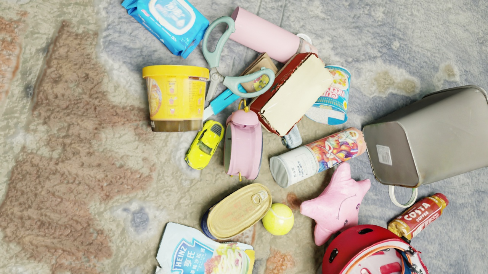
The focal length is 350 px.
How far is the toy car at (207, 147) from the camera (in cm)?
69.3
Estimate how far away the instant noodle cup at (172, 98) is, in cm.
63.8
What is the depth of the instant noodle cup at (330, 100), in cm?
78.0
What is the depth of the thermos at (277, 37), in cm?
74.6
